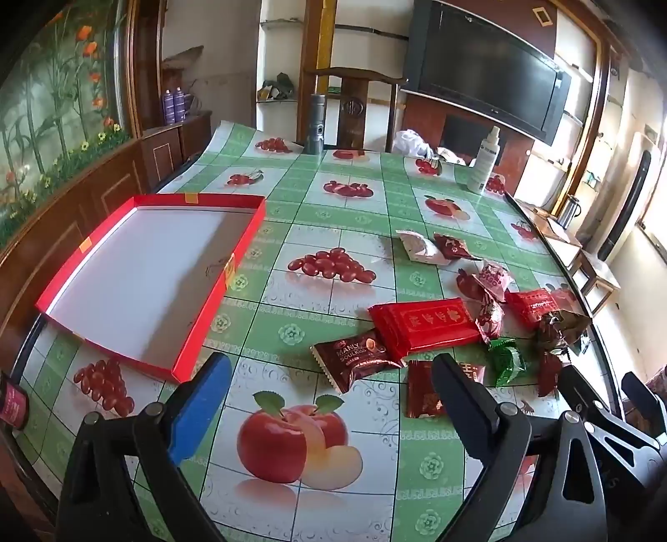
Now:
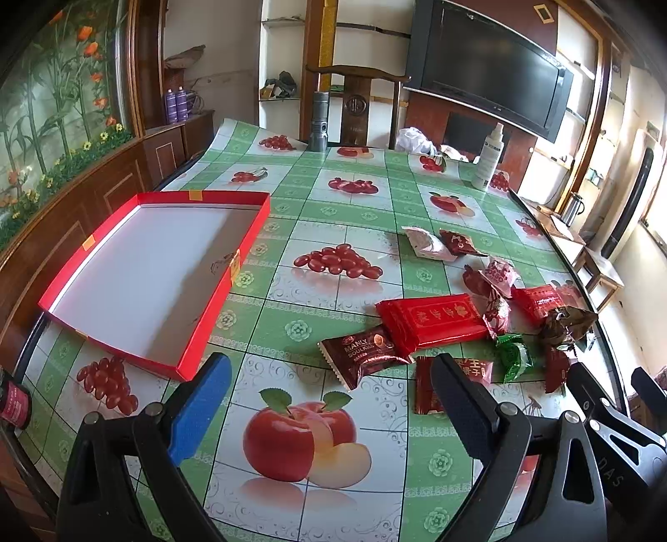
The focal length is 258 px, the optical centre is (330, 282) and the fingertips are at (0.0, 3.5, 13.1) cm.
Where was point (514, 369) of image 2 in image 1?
[506, 373]
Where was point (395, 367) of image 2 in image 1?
[387, 371]
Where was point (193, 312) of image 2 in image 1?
[188, 316]
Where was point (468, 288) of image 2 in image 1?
[461, 292]
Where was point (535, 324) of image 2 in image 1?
[529, 328]
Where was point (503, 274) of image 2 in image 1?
[497, 278]
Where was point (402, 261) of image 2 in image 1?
[395, 265]
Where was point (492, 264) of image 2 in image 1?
[486, 268]
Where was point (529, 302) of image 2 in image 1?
[522, 306]
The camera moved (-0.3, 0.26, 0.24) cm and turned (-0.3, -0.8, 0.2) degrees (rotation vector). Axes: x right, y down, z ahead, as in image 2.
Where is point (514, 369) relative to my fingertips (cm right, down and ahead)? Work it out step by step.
Match in image 1: (506, 373)
Lens distortion: too large to triangulate
Depth by eye: about 18.6 cm
Right of the camera: about 17.2 cm
Down from the camera: about 8.1 cm
From the fingertips = (right, down, depth) - fingertips = (17.2, 8.1, 18.6) - (0.0, 3.5, 13.1) = (17.2, 4.6, 5.5) cm
Between the fingers? no
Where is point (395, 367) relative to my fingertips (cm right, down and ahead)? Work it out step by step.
Match in image 1: (387, 371)
Lens distortion: small
With the camera's turn undone = (387, 371) rotated by (0.3, 0.8, -0.2) degrees = (391, 370)
Shift in x = 391 - 395 = -4 px, too small to triangulate
Depth by eye: about 20.2 cm
Right of the camera: about 5.4 cm
Down from the camera: about 7.1 cm
From the fingertips = (right, down, depth) - fingertips = (5.4, 7.1, 20.2) - (0.0, 3.5, 13.1) = (5.4, 3.6, 7.1) cm
Between the fingers? no
